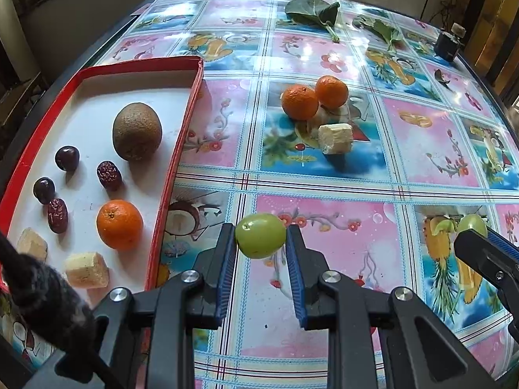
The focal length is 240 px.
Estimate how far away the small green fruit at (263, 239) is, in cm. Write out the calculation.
Actual span: about 2.2 cm
Endpoints: (252, 214), (270, 255)
Apparent span = sqrt((270 - 252)^2 + (255 - 214)^2) = 45 px
Depth = focal length * actual span / apparent span = 240 * 2.2 / 45 = 11.7 cm
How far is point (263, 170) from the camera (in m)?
0.207
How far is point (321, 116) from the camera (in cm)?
24.7
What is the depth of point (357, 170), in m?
0.210
